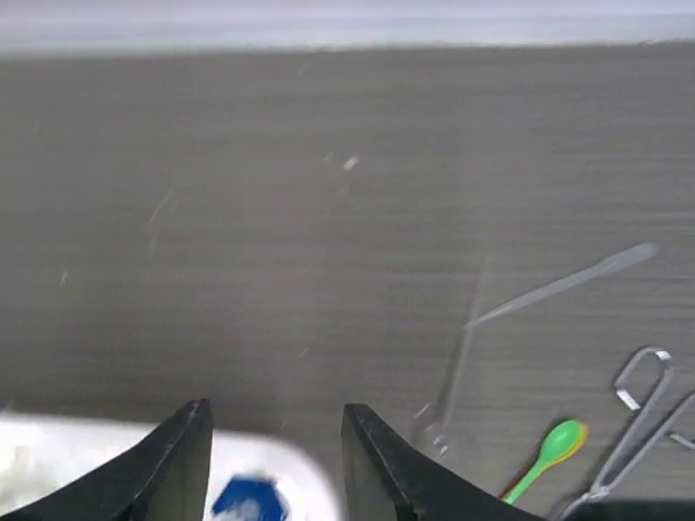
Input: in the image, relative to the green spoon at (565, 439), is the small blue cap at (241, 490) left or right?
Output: Left
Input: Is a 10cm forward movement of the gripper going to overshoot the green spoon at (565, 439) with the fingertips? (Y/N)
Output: N
